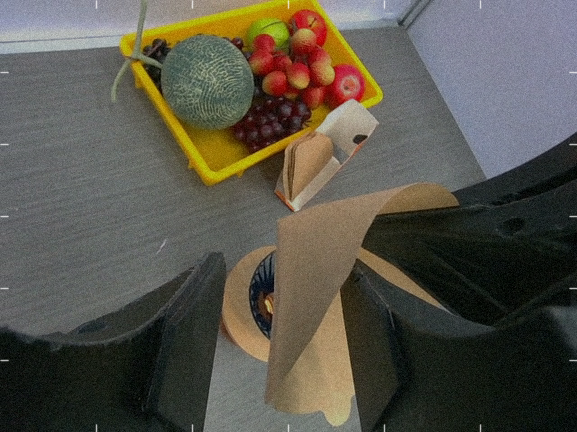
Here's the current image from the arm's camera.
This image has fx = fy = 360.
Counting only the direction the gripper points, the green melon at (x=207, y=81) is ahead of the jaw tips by 313 mm.
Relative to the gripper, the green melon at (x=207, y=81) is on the left.
